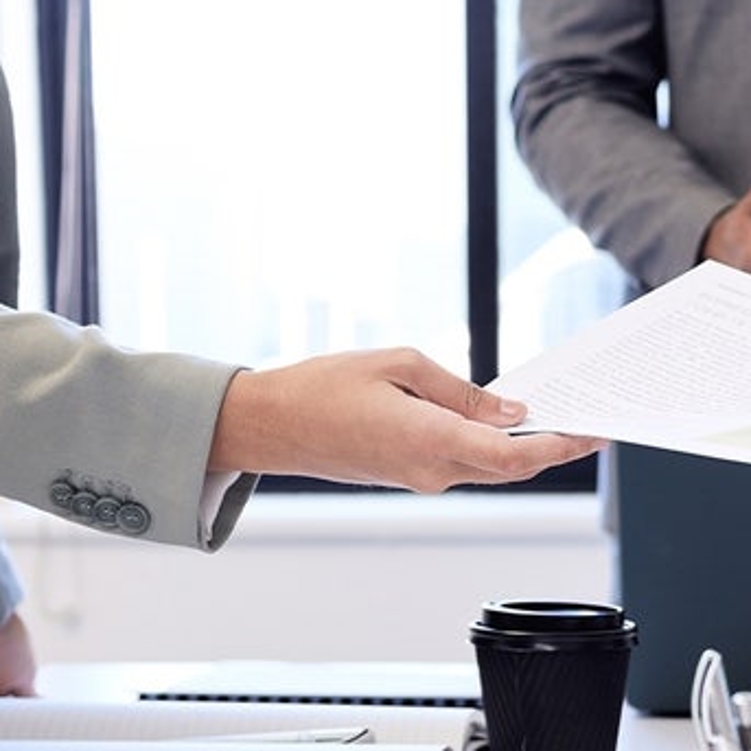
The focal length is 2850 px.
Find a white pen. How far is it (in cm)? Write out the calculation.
Position in the image: (298, 736)
Endpoints: (191, 738), (371, 734)
Size in pixels = sqrt((371 - 191)^2 + (738 - 734)^2) = 180 px
Actual size ≈ 9.5 cm
Depth = focal length * actual size / size in pixels = 2850 * 9.5 / 180 = 150.4 cm
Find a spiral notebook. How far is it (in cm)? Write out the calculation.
Position in the image: (333, 684)
Endpoints: (141, 692), (478, 684)
Size in pixels = sqrt((478 - 141)^2 + (692 - 684)^2) = 337 px
Actual size ≈ 21.2 cm
Depth = focal length * actual size / size in pixels = 2850 * 21.2 / 337 = 179.3 cm
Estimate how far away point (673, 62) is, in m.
2.349
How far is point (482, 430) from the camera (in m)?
1.501
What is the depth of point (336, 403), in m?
1.539
